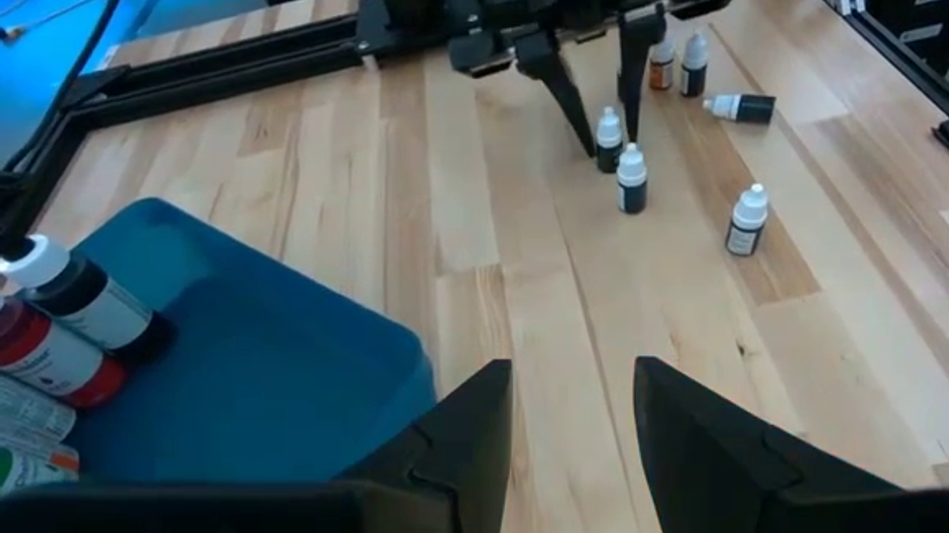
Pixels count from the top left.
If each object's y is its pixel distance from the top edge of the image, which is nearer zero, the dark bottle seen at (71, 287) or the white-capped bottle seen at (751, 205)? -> The white-capped bottle
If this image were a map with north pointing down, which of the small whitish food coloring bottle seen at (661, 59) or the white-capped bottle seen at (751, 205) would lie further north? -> The white-capped bottle
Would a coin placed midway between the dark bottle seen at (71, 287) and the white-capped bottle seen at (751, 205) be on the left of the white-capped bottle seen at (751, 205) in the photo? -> Yes
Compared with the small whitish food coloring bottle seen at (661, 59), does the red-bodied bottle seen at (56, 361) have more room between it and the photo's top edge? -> Yes
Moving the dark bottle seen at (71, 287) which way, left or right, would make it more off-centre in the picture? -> Left
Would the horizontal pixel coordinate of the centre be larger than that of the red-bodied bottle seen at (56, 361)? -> Yes
